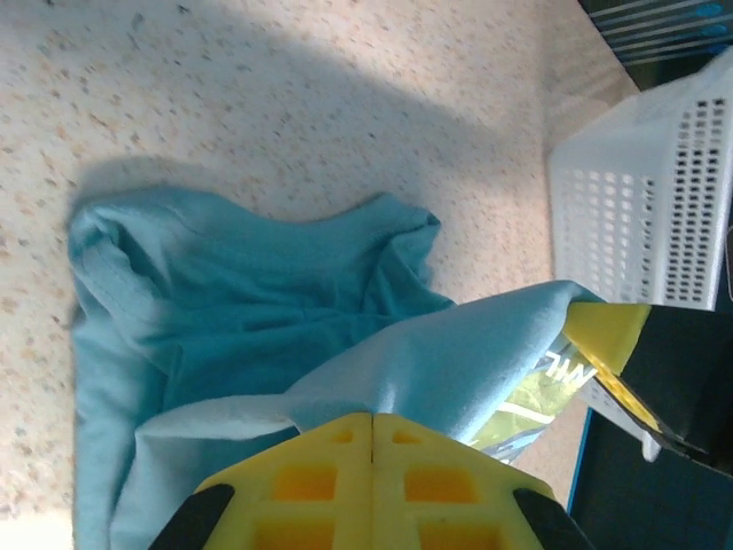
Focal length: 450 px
how much farther is point column 79, row 461 compared to point column 372, row 367
In centimeters, please. Answer: 3.4 cm
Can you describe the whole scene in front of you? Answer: A rumpled teal garment lies on a pale speckled surface, with part of it lifted by a yellow-tipped black gripper on the right. Another yellow gripper is at the bottom edge of the view. A white perforated plastic basket stands on the right, and a clear and green plastic package shows behind the raised fabric.
Estimate the true distance between point column 469, row 477 and the t-shirt at column 229, row 309. In centimeters, please. Answer: 14.8 cm
What's the distance to point column 85, row 469 from the camera position (centimeters)? Answer: 16.9 cm
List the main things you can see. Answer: Teal garment, yellow grippers, white basket, plastic package, speckled surface
Depth of the t-shirt at column 229, row 309 from the viewer (centimeters)? Answer: 19.5 cm
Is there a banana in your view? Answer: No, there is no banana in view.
